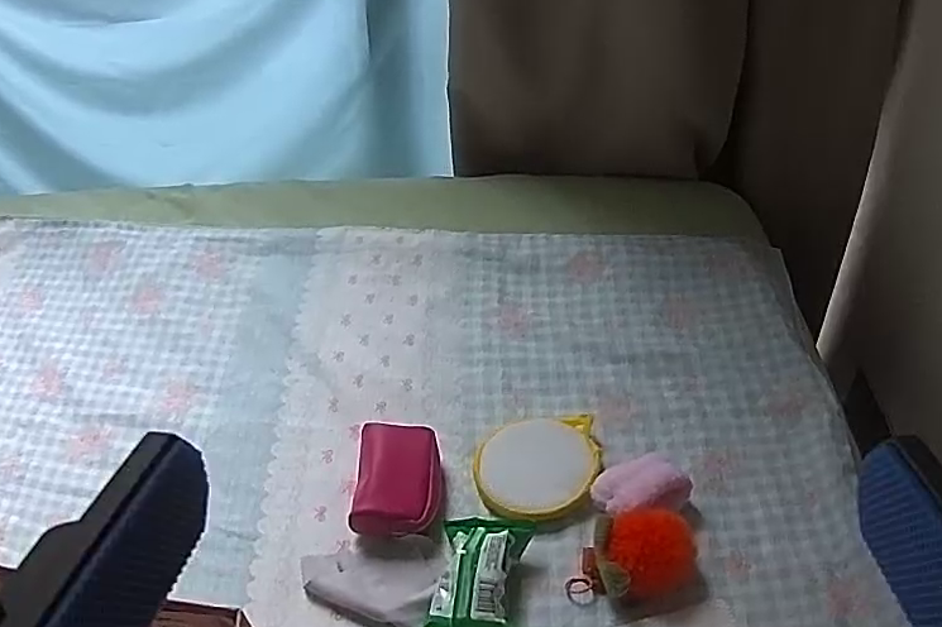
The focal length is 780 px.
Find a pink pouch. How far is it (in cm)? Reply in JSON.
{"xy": [401, 486], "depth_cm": 60.8}
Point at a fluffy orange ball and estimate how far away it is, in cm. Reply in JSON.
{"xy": [648, 542], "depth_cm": 53.8}
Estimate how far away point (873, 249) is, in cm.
96.5
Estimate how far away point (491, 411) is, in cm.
72.1
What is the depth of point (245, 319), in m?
0.815
